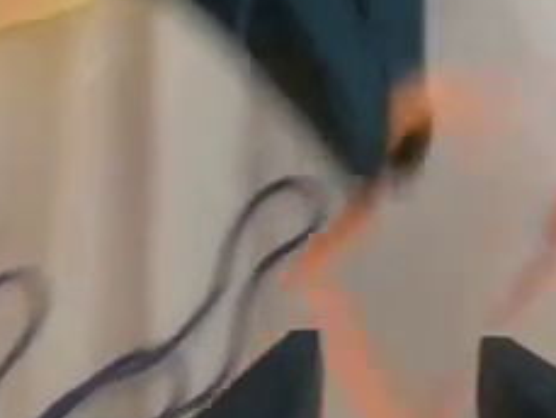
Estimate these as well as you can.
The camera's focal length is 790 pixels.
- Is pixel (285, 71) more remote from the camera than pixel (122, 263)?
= no
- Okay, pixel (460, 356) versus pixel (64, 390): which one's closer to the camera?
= pixel (460, 356)
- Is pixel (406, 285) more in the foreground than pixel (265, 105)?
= yes
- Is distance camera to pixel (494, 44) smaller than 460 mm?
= yes
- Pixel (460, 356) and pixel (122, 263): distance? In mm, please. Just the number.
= 132
